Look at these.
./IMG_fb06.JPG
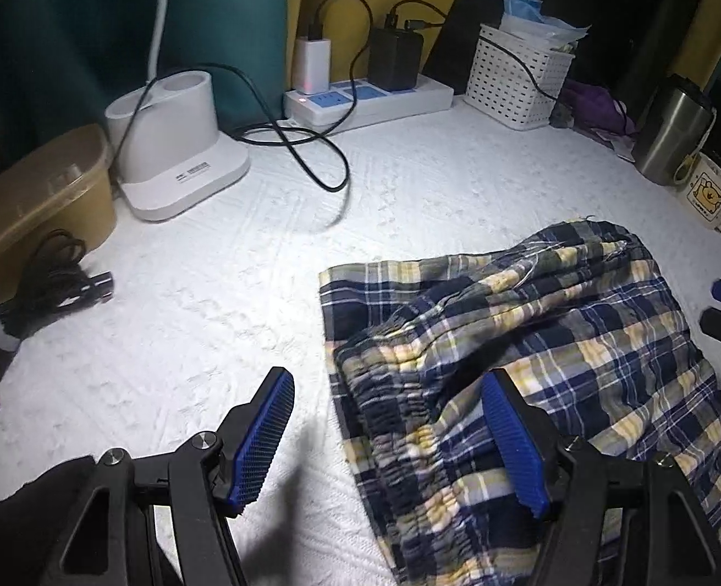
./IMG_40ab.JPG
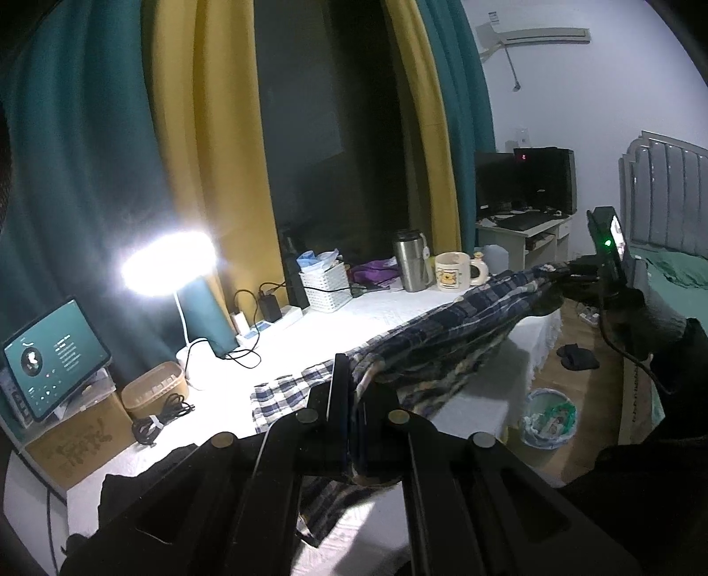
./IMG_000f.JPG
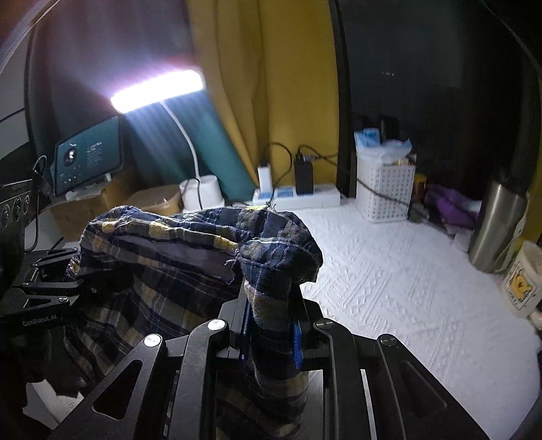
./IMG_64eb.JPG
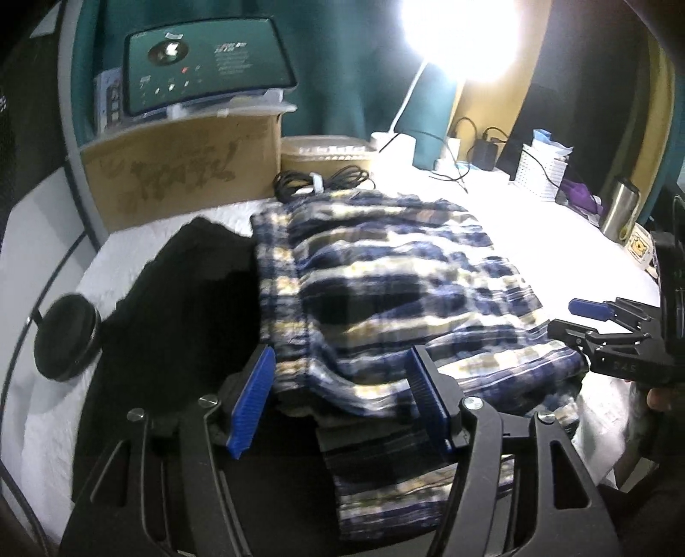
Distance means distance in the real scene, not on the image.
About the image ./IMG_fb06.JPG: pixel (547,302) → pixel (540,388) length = 3.8 cm
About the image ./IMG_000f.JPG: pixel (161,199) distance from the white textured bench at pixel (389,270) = 46.7 cm
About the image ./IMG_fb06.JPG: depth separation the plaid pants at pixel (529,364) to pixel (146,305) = 4.9 cm
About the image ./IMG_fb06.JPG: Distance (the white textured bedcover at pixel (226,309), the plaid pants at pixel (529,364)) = 14.7 cm
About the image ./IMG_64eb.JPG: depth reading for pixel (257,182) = 31.6 cm
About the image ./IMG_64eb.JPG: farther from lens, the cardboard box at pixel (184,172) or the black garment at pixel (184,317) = the cardboard box
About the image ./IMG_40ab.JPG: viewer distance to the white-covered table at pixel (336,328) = 65.2 cm
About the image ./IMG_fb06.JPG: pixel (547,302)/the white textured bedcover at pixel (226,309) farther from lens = the white textured bedcover at pixel (226,309)
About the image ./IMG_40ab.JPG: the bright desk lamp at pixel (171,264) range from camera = 38.6 cm
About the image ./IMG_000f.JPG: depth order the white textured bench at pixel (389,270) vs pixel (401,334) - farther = the white textured bench at pixel (389,270)
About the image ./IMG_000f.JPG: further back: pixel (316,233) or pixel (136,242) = pixel (316,233)
